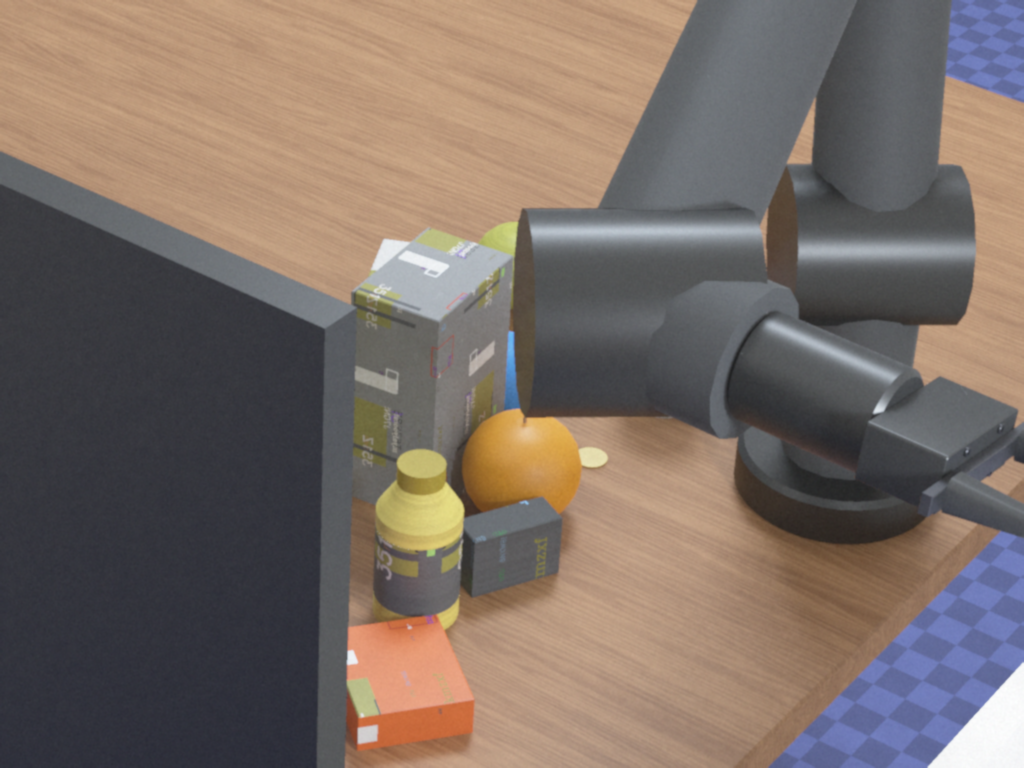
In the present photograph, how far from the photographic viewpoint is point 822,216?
1.759 m

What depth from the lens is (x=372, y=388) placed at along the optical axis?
71.84 inches

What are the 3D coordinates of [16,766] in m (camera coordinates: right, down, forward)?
(-0.238, 0.184, 1.360)

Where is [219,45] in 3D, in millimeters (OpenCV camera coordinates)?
(-248, -288, 2408)

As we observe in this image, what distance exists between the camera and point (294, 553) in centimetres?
116.6

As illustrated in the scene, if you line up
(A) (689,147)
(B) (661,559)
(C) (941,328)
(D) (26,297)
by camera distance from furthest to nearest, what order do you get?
(C) (941,328)
(B) (661,559)
(A) (689,147)
(D) (26,297)

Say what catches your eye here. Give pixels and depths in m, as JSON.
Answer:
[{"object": "coin", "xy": [592, 458], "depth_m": 1.929}]

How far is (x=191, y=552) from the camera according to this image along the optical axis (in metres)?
1.206

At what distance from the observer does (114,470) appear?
1.213m

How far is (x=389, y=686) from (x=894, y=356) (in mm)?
399

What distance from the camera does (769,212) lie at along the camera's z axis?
6.056ft

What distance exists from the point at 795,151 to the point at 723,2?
81.9 centimetres

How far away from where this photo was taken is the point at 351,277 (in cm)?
211.0

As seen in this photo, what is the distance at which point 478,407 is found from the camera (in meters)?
1.868

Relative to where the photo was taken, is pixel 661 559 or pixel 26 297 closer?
pixel 26 297

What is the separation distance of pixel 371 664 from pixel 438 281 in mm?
262

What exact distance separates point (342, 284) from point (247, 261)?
969 mm

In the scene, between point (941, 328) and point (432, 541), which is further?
point (941, 328)
